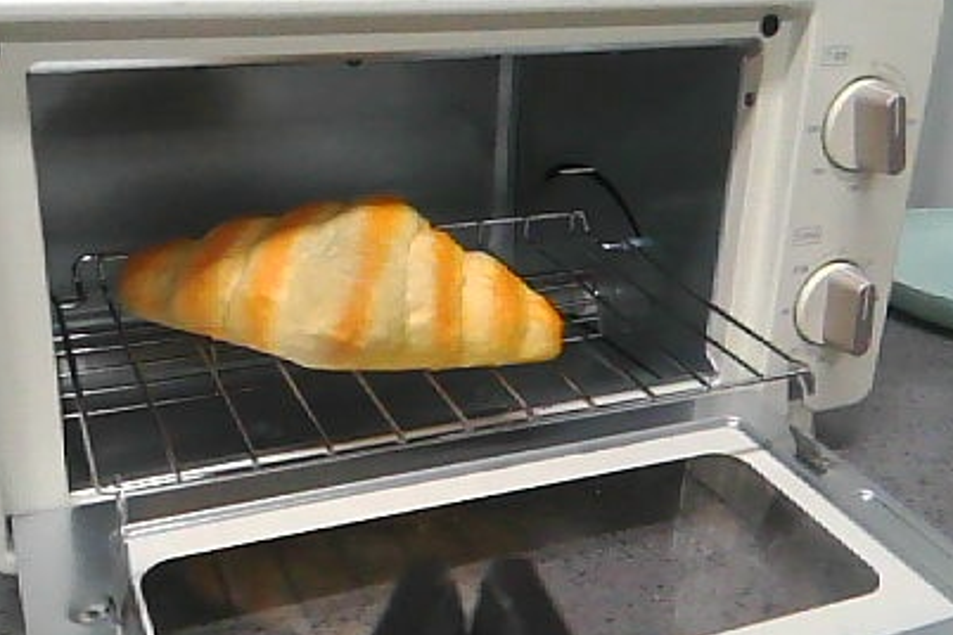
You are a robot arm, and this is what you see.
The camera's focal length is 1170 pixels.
Query: From this vantage point, how far off is the oven (cm)? No need to be exact. Tell me briefly.
Result: Somewhere near 49 centimeters.
Query: Tell me how long the bread is, end to end. (in cm) No need to be exact. Tell me briefly.
Result: Roughly 15 centimeters.
